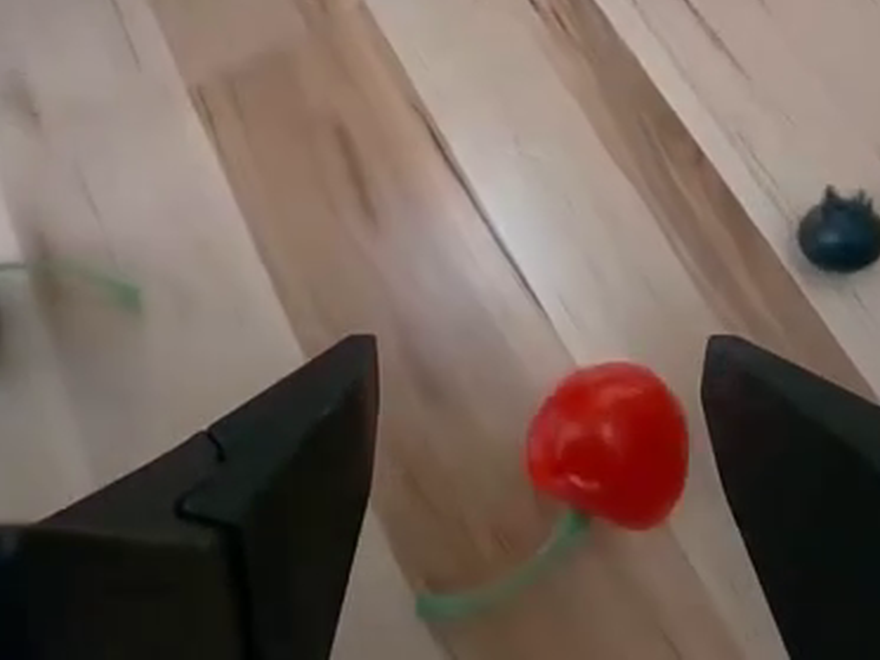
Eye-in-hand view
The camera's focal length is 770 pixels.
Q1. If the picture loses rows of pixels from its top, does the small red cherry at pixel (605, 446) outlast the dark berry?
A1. yes

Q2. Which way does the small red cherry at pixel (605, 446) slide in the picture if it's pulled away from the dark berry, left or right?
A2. left

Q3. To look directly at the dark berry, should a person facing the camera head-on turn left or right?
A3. left

